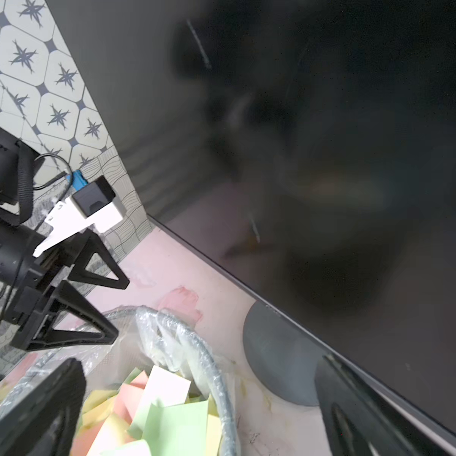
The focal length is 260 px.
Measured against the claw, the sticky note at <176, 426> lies left.
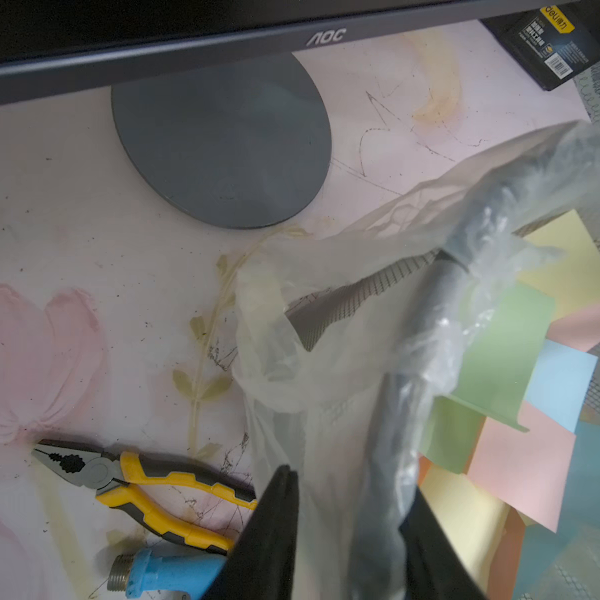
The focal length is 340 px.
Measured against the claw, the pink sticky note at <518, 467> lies right.
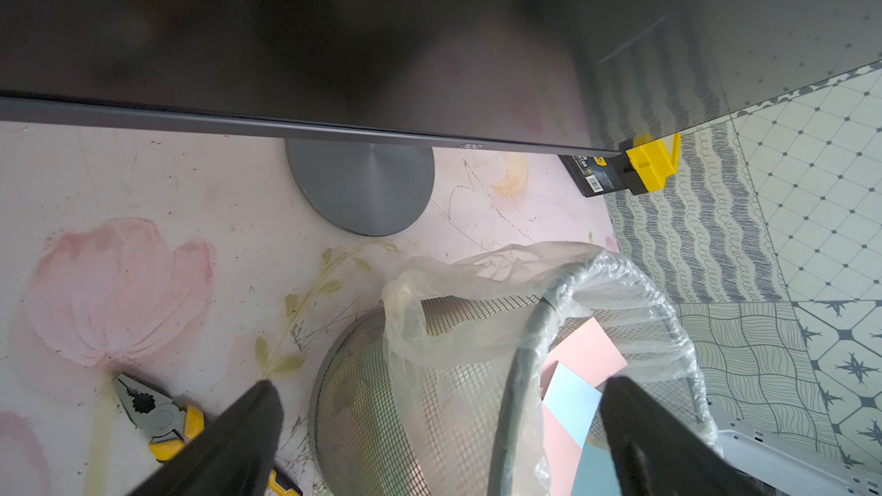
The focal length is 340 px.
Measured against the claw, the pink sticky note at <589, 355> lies right.
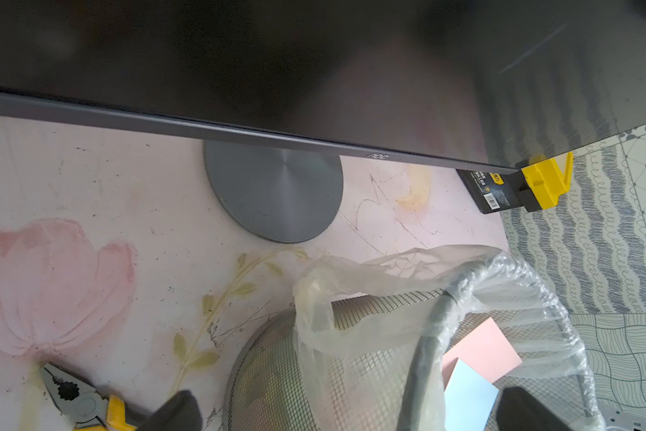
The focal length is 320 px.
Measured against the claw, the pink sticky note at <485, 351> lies right.
